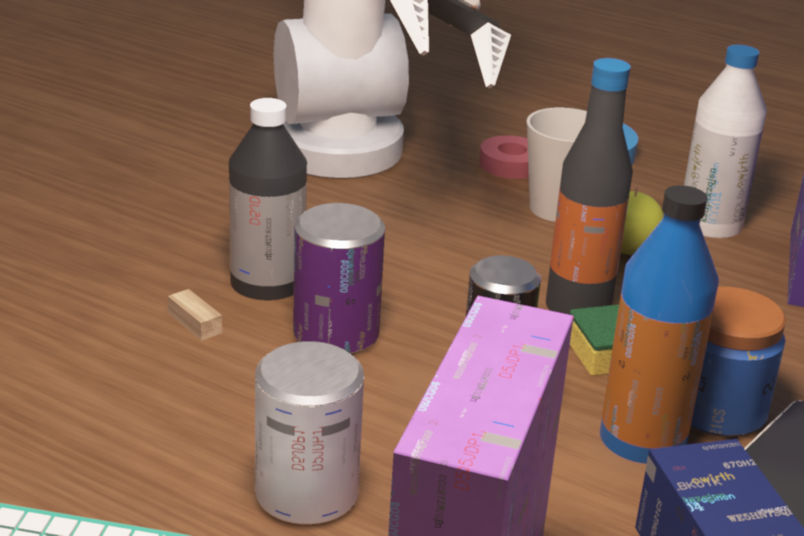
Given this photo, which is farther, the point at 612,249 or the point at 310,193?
the point at 310,193

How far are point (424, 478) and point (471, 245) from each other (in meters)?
0.622

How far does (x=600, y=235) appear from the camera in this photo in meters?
1.140

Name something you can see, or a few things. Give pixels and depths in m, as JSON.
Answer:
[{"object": "block", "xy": [195, 314], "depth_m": 1.127}]

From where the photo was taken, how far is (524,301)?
0.973m

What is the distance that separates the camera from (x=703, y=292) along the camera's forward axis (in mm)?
943

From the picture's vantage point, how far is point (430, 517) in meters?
0.700

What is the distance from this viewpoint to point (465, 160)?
146.2cm

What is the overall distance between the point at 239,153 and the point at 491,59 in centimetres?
22.8

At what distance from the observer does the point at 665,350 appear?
0.960 m

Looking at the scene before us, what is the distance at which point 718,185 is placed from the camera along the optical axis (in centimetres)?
130.8

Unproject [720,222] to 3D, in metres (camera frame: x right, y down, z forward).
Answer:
(0.317, -0.045, 1.327)

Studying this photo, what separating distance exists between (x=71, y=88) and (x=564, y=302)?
70.9 centimetres

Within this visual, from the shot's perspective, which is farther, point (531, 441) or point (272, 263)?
point (272, 263)

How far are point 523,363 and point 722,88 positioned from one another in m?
0.610

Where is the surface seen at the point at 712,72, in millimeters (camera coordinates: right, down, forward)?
(404, -254, 1734)

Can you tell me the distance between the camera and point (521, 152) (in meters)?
1.464

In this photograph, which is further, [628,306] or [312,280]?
[312,280]
